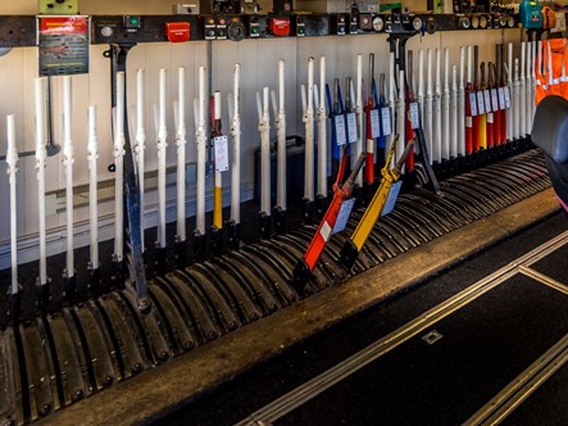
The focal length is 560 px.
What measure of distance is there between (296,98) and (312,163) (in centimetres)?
89

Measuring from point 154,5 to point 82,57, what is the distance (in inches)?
45.6

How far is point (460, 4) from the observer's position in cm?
442

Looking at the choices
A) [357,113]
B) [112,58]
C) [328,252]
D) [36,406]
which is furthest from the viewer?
[357,113]

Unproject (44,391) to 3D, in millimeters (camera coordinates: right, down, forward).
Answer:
(-879, 655, 2062)

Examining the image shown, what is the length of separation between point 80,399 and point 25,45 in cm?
140

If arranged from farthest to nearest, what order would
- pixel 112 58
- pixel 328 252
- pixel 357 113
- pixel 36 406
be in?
pixel 357 113, pixel 328 252, pixel 112 58, pixel 36 406

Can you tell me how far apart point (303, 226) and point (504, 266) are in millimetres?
1195

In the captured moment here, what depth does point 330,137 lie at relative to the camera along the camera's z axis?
13.0ft

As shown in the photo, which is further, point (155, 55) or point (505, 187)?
point (505, 187)

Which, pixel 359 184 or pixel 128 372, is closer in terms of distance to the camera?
pixel 128 372

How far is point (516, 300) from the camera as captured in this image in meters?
2.79

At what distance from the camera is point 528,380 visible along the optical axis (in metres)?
2.20

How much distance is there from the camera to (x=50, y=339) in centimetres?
232

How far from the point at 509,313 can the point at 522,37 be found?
3935 mm

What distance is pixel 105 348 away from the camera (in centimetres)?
228

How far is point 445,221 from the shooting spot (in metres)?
3.56

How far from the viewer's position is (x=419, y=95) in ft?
13.2

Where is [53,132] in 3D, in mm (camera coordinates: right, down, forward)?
(-1307, -454, 3171)

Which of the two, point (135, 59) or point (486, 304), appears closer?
point (486, 304)

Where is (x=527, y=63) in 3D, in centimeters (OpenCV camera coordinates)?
(210, -129, 483)

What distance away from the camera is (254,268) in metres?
2.87

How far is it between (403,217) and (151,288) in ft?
5.43
